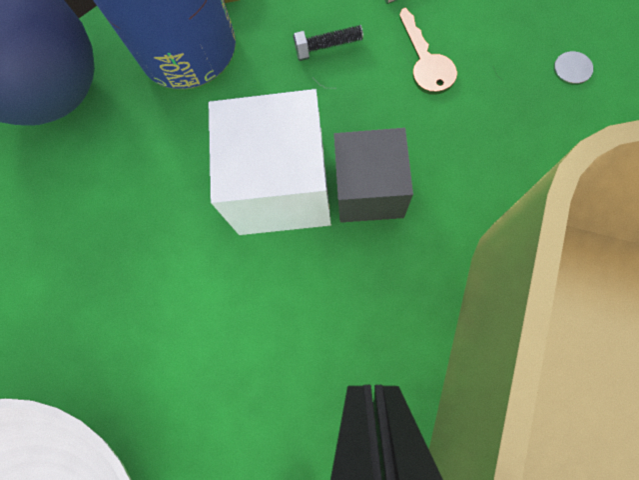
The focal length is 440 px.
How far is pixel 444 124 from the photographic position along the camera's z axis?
8.49 inches

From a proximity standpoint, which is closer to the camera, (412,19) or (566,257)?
(566,257)

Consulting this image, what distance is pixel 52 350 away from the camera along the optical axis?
199mm

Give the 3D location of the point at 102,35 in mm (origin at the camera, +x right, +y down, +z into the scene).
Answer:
(-122, -115, 244)

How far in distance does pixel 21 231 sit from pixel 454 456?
0.218m

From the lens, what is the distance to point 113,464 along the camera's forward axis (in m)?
0.156

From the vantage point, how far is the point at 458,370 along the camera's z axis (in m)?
0.165

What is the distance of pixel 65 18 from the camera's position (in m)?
0.193

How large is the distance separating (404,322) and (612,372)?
0.085 metres

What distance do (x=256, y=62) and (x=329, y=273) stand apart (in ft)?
0.398

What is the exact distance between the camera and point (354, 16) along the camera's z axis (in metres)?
0.236

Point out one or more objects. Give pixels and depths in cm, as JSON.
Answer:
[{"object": "cube", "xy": [372, 174], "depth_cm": 17.9}, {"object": "ball", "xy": [42, 61], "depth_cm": 18.5}, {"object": "key", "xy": [427, 62], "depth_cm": 22.2}, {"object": "bolt", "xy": [325, 40], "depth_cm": 22.3}, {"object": "coin", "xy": [573, 68], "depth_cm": 21.7}]

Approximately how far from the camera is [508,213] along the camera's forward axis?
162 mm

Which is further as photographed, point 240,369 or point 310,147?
point 240,369

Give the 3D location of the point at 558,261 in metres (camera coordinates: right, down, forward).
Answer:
(0.064, 0.006, 0.117)

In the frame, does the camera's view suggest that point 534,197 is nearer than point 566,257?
Yes

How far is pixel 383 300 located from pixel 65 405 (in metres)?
0.148

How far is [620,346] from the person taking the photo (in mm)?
180
